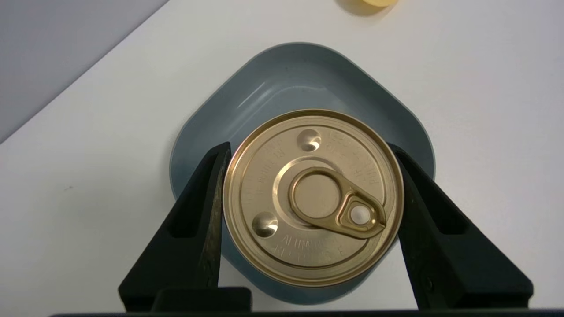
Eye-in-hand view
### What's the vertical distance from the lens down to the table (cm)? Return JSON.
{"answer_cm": 19.0}

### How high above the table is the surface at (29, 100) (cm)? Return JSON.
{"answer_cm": 1.5}

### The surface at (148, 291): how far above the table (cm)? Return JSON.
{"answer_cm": 12.1}

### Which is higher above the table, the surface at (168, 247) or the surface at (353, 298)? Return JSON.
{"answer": "surface at (168, 247)"}

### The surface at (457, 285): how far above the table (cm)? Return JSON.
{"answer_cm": 11.7}

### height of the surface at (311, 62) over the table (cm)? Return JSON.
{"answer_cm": 1.9}

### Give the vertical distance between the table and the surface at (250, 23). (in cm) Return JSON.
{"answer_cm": 0.0}

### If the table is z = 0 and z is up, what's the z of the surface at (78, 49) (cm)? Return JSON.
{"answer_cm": 2.4}

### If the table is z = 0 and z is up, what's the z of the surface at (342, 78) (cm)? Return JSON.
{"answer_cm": 1.6}

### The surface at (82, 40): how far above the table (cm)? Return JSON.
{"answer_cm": 2.7}

